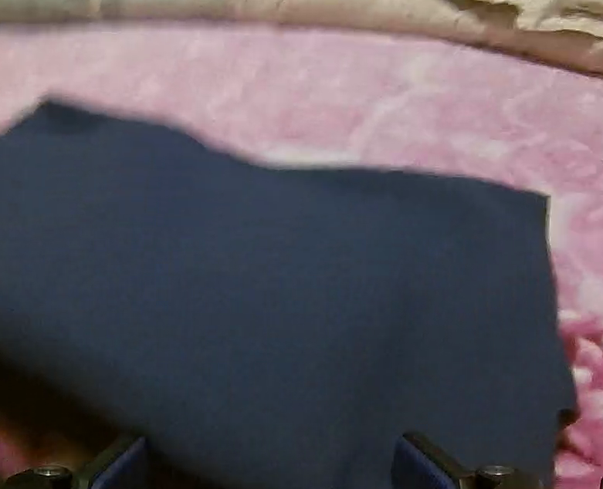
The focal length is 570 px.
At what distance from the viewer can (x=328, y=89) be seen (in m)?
0.535

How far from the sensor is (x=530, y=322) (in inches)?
8.34

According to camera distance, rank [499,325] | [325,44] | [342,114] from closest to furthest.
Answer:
1. [499,325]
2. [342,114]
3. [325,44]

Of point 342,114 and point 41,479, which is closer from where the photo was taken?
point 41,479

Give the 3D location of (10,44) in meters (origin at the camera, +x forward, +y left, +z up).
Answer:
(0.805, 0.458, 0.335)

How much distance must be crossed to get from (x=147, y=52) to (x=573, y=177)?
1.707ft

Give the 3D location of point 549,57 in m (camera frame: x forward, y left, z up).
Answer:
(0.671, -0.321, 0.247)

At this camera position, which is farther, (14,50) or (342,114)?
(14,50)

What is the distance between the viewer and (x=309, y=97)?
1.687 feet

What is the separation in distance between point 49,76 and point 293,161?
0.393m

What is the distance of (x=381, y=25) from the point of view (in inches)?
29.16

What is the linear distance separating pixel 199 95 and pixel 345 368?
1.340ft

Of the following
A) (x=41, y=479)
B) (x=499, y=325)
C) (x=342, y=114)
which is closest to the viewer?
(x=41, y=479)

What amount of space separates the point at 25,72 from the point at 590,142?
2.081ft

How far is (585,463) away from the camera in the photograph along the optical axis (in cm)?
17.9

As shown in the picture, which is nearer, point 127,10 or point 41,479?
point 41,479

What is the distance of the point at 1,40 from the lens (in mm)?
845

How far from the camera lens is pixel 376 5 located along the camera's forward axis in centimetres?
72.9

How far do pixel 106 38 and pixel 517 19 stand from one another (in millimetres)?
565

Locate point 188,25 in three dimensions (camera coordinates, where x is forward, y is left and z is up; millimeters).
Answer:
(790, 159, 323)

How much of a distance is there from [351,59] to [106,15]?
0.468 m

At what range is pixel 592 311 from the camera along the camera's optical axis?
9.98 inches

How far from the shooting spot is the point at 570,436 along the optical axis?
19.0 cm
